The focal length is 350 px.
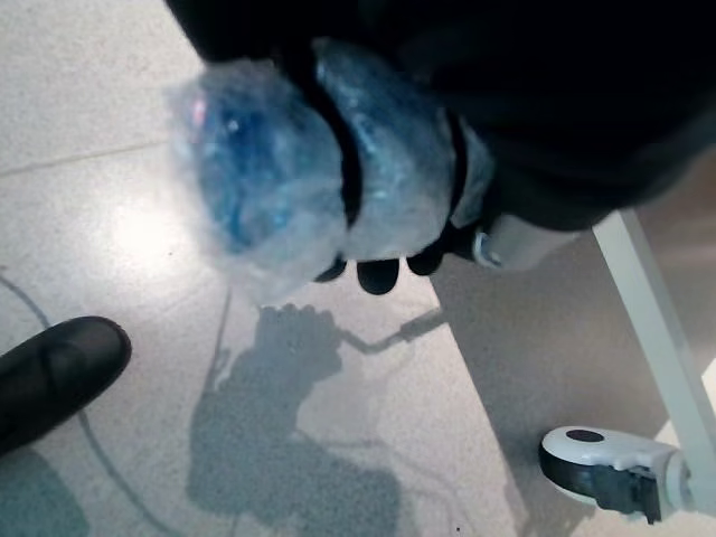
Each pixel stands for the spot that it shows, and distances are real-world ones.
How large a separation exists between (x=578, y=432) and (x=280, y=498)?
0.389 m

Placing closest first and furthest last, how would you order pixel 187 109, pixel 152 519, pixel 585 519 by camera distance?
pixel 187 109 < pixel 152 519 < pixel 585 519

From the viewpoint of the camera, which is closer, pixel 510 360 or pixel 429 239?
pixel 429 239

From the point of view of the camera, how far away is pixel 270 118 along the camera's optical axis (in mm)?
69

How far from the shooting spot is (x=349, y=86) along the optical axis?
7.8cm

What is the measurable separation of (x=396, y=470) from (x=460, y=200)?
0.389m

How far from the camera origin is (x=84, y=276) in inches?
13.22

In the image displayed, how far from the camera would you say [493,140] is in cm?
6.9

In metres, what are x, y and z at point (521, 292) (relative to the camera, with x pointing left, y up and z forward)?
(-0.238, -0.007, 0.534)

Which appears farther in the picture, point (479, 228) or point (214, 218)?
point (479, 228)

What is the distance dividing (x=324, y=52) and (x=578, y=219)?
70 mm

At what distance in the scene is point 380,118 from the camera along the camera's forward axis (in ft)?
0.258

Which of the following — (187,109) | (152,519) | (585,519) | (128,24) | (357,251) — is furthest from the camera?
(585,519)

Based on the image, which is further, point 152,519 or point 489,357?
point 489,357

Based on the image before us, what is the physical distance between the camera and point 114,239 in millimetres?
351

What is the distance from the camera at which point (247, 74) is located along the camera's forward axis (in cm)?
7.3

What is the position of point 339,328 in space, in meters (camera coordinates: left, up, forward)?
(0.031, -0.048, 0.415)

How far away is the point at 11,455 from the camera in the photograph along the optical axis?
29.3cm

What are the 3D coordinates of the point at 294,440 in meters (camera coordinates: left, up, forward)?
(0.075, -0.162, 0.374)

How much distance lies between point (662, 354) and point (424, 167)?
0.376 metres

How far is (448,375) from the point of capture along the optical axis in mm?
456

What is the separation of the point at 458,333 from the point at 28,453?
0.458 m
